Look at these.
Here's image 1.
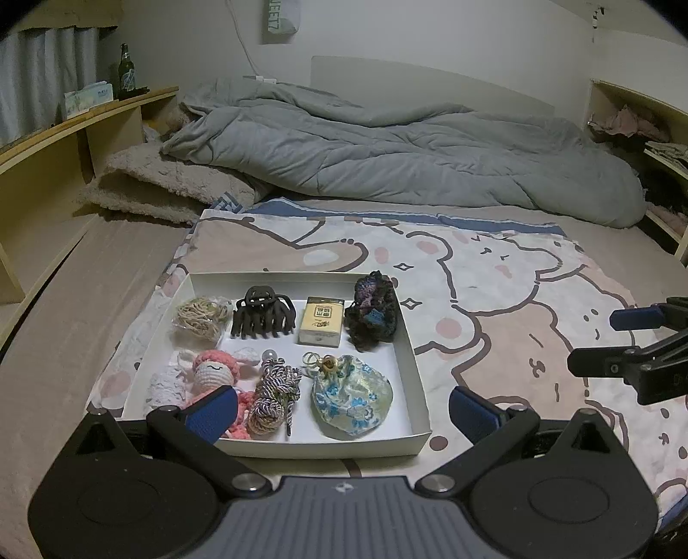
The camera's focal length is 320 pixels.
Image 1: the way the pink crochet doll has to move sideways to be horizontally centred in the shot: right.
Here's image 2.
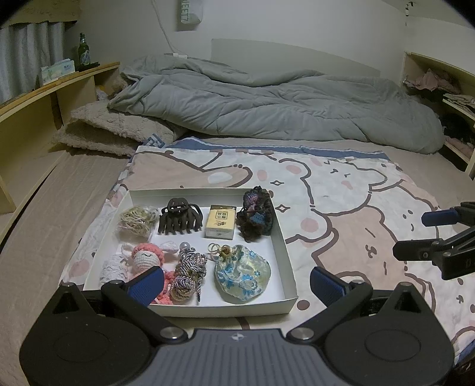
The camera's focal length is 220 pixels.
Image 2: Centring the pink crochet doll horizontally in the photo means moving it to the right.
